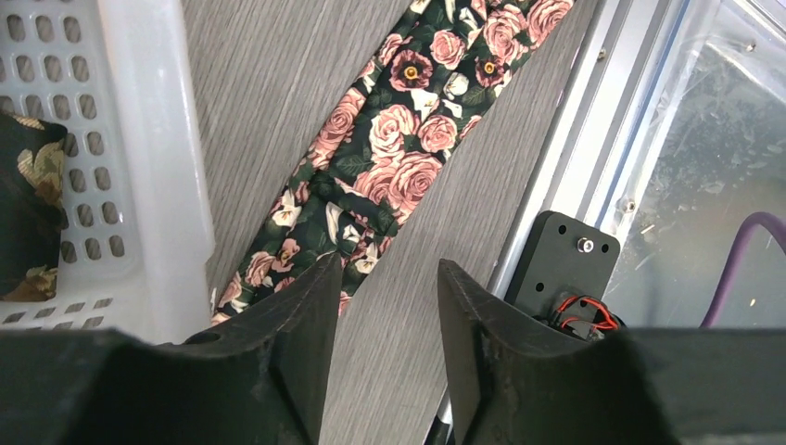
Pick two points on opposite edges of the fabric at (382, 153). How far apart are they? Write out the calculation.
True size ≈ 6.6 cm
Opposite edges: (331, 115), (427, 187)
Size in pixels = √((427 - 331)² + (187 - 115)²) = 120 px
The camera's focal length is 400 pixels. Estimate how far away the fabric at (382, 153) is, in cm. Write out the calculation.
Depth = focal length × true size / size in pixels = 400 × 6.6 / 120 = 22.0 cm
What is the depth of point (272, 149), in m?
0.207
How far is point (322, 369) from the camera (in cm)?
11.9
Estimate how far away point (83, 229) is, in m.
0.185
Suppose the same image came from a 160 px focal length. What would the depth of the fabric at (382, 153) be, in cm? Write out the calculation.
Depth = focal length × true size / size in pixels = 160 × 6.6 / 120 = 8.8 cm
